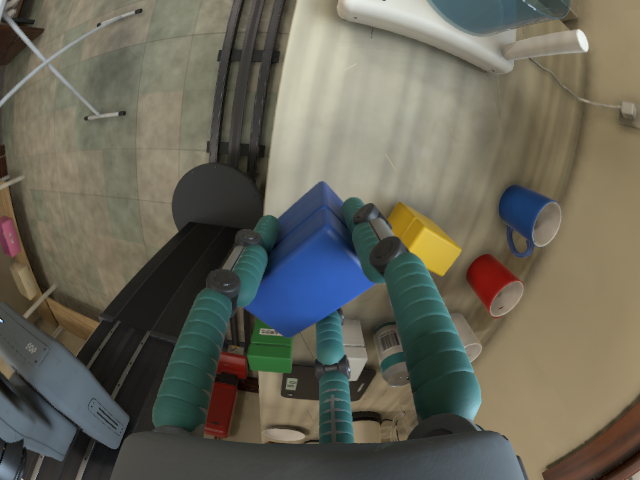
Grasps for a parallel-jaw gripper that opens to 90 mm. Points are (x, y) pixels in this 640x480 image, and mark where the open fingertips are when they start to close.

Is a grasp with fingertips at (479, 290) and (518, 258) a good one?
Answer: No

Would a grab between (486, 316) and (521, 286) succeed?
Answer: No

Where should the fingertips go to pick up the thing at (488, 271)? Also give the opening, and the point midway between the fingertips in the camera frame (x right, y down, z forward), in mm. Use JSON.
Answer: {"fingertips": [[480, 306], [515, 270]], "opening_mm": 90, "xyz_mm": [315, 87, 351]}

